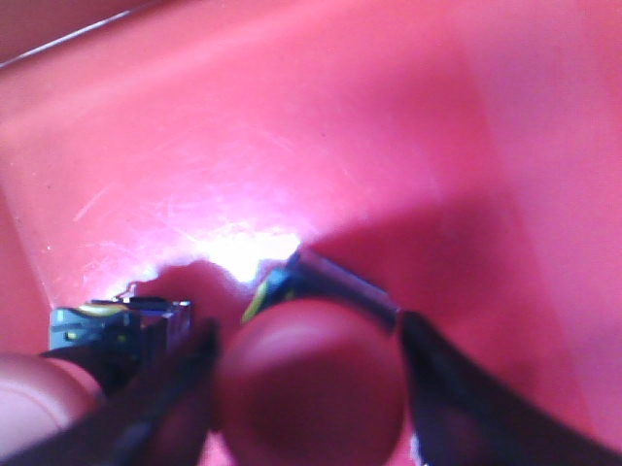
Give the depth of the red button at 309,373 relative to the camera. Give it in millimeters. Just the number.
88

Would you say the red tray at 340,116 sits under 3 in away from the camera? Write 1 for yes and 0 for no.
0

